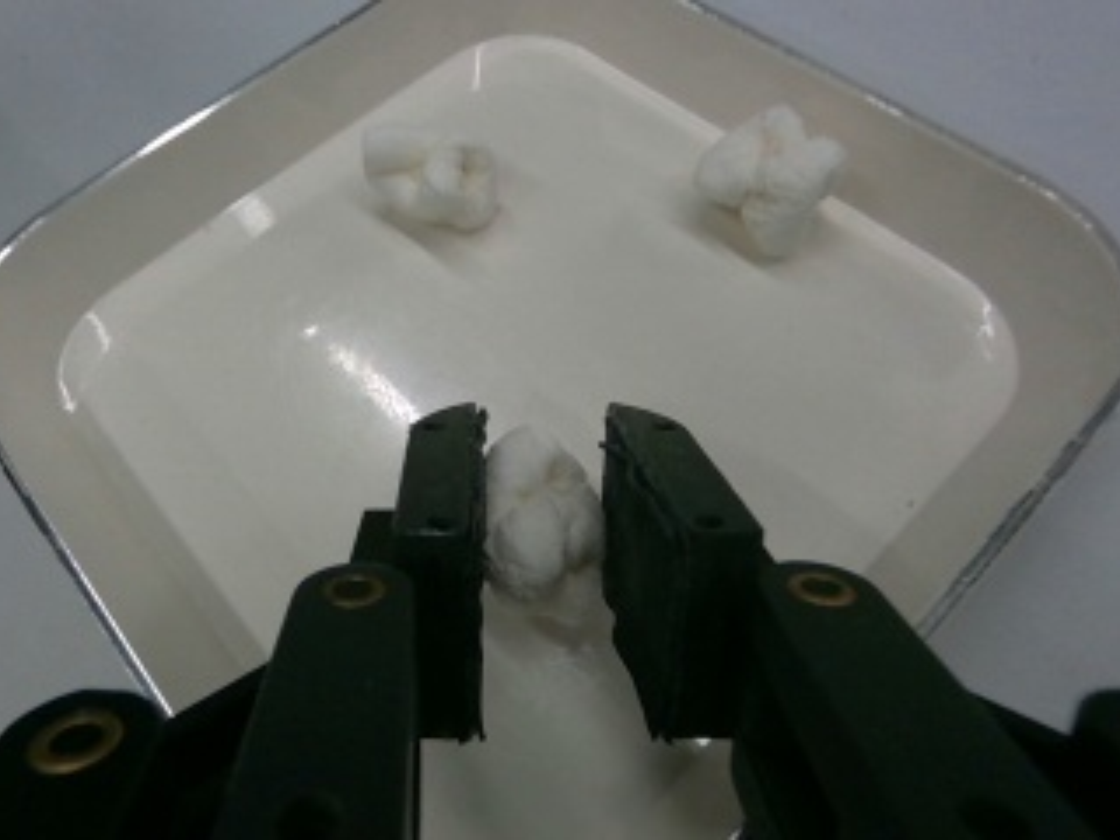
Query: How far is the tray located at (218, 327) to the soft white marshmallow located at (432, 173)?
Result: 5.0 centimeters.
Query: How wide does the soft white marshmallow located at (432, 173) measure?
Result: 1.5 centimeters.
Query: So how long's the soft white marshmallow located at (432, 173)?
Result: 2.4 centimeters.
